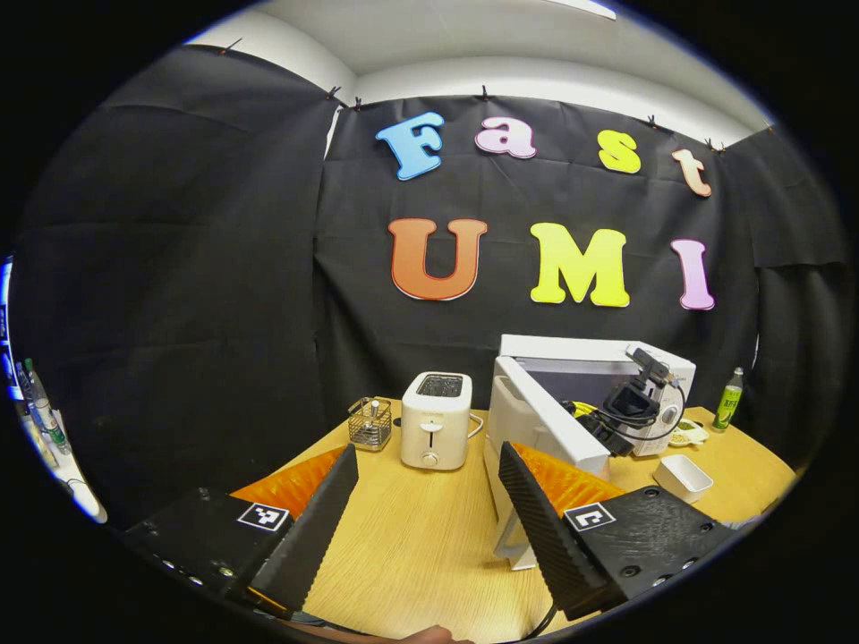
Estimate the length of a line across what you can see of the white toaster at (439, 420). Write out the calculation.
Real size ≈ 11.0 cm
Opposite edges: (401, 418), (468, 423)
Size in pixels = sqrt((468 - 401)^2 + (423 - 418)^2) = 67 px
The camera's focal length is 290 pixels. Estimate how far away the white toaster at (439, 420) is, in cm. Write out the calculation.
Depth = focal length * real size / size in pixels = 290 * 11.0 / 67 = 47.6 cm
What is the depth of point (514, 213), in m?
0.819
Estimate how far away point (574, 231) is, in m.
0.795
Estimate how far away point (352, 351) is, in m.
0.879
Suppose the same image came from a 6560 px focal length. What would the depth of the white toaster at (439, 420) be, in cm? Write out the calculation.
Depth = focal length * real size / size in pixels = 6560 * 11.0 / 67 = 1077.0 cm
